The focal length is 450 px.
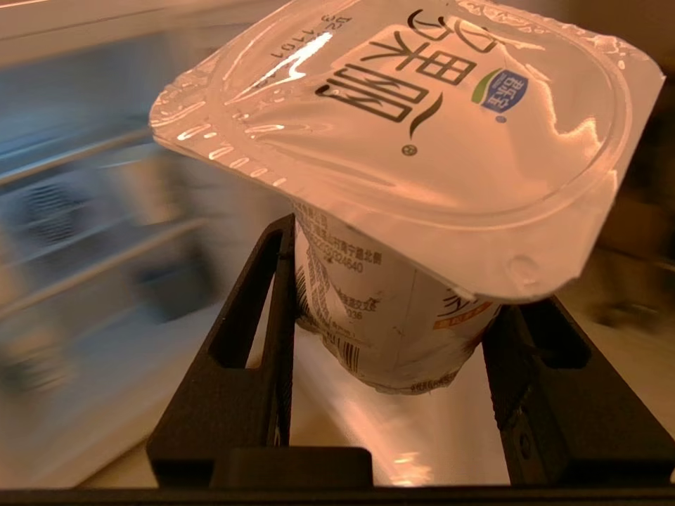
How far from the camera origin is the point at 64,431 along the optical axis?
51.0 cm

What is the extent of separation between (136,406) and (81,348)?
139 millimetres

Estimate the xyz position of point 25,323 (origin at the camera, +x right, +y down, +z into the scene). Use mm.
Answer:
(-363, 82, 537)

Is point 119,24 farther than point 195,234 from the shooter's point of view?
No

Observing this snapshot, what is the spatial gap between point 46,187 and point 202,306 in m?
0.246

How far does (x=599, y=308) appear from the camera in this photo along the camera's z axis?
1810 mm

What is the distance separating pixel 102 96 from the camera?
23.18 inches

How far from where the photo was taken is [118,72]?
0.587 m

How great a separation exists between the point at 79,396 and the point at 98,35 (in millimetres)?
409

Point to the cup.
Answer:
(401, 176)

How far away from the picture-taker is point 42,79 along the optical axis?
549 millimetres

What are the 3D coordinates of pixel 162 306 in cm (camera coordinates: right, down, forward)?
(-24.5, 7.4, 64.3)

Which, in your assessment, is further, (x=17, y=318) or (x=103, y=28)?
(x=17, y=318)

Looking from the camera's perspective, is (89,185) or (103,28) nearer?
(103,28)

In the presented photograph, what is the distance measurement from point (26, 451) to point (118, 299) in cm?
20.2

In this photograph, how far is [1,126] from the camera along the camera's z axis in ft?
1.777

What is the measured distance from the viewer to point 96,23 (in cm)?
38.8

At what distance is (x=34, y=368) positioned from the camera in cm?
55.9
